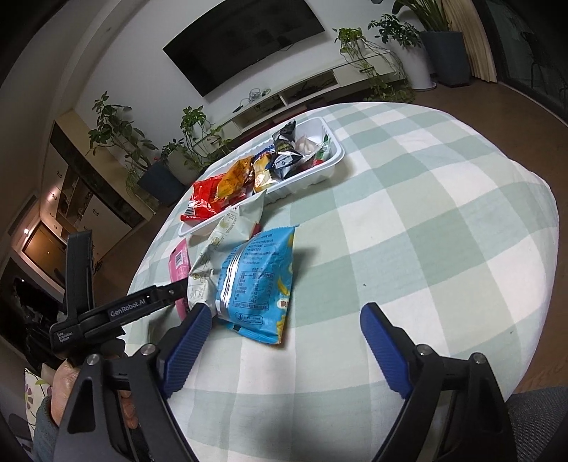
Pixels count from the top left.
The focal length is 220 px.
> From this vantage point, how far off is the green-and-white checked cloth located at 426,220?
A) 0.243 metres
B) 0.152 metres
B
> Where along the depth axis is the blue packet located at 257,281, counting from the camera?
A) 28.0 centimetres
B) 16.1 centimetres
B
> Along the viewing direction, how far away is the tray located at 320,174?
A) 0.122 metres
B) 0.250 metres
B
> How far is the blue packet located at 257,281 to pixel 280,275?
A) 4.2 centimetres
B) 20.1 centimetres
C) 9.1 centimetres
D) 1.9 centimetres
D
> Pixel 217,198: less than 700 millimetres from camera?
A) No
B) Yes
B
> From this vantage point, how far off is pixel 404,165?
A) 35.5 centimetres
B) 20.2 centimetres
B
